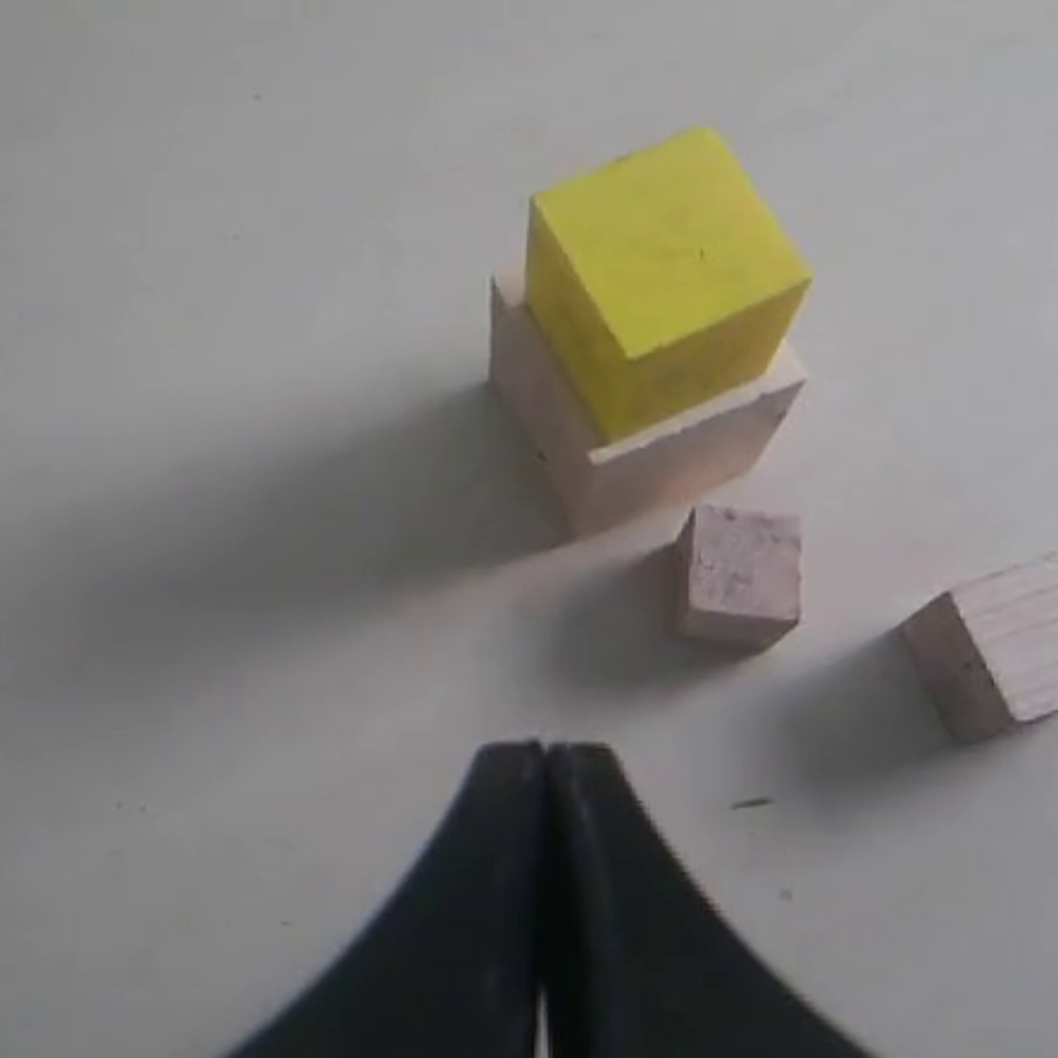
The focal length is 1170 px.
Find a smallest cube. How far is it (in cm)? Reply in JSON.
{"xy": [735, 558], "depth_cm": 40.4}
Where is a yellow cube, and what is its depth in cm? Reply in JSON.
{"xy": [668, 279], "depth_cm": 32.7}
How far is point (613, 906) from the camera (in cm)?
8.5
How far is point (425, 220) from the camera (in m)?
0.489
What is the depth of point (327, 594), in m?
0.434
